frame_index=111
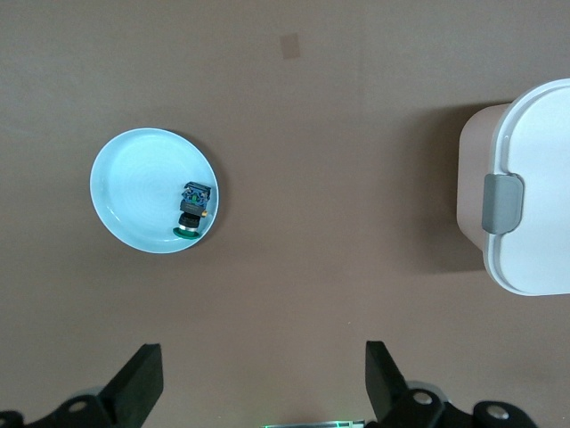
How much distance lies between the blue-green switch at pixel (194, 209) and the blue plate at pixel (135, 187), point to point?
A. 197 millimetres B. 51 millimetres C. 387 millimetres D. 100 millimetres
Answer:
D
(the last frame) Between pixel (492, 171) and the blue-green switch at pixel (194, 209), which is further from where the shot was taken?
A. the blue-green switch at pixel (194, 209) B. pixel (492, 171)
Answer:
A
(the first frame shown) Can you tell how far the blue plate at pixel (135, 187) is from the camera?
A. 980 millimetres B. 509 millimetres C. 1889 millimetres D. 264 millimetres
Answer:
B
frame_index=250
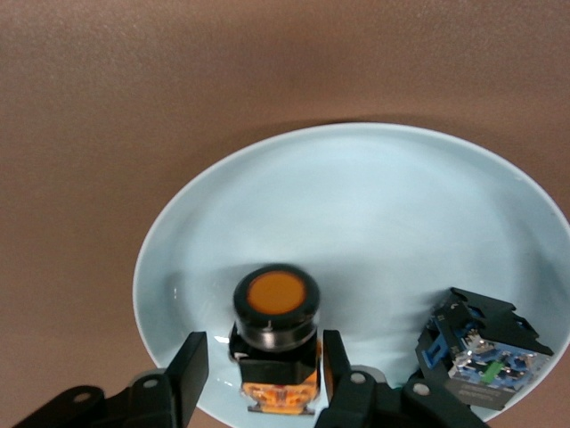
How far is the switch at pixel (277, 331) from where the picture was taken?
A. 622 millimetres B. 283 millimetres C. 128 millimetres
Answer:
C
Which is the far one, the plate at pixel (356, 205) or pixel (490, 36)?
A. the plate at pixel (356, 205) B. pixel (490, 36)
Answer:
A
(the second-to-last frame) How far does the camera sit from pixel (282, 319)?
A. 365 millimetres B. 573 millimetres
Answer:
B
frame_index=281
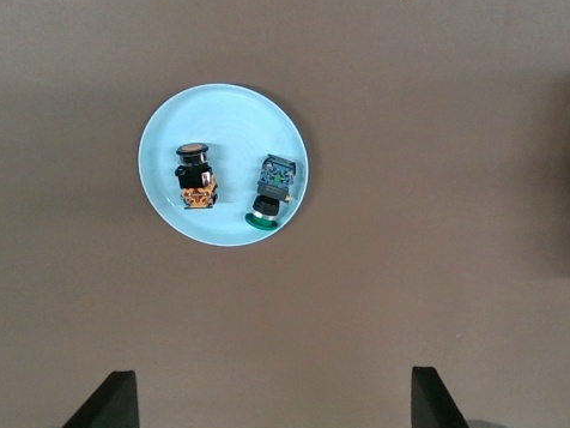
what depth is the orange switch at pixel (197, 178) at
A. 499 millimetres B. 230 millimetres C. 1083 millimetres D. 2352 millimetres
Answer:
A
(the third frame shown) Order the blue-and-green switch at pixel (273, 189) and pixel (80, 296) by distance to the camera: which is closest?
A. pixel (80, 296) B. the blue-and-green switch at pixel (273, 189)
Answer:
B
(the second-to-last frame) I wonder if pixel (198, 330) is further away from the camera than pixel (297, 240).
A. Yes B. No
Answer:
A
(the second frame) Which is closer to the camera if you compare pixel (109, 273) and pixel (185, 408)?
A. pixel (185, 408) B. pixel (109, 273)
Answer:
A
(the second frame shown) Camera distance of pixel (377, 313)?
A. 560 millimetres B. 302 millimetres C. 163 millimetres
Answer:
C
